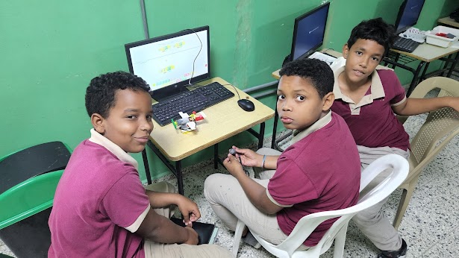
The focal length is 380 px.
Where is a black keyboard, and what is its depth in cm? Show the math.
Pixel: (189, 102)
Opposite edges: (153, 115), (228, 89)
Span in the image = sqrt((228 - 153)**2 + (115 - 89)**2) = 79 px
True span ~ 42.7 cm
Distance = focal length * true span / span in the image = 380 * 42.7 / 79 = 205.4 cm
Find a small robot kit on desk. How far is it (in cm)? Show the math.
Pixel: (188, 121)
Opposite edges: (174, 127), (204, 114)
Span in the image = sqrt((204 - 174)**2 + (127 - 114)**2) = 33 px
True span ~ 16.5 cm
Distance = focal length * true span / span in the image = 380 * 16.5 / 33 = 190.0 cm
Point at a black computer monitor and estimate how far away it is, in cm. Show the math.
Pixel: (171, 60)
Opposite edges: (130, 71), (209, 51)
Span in the image = sqrt((209 - 130)**2 + (71 - 51)**2) = 81 px
True span ~ 43.4 cm
Distance = focal length * true span / span in the image = 380 * 43.4 / 81 = 203.6 cm
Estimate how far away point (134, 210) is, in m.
1.350
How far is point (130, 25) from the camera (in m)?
1.954
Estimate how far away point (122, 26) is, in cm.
193.2
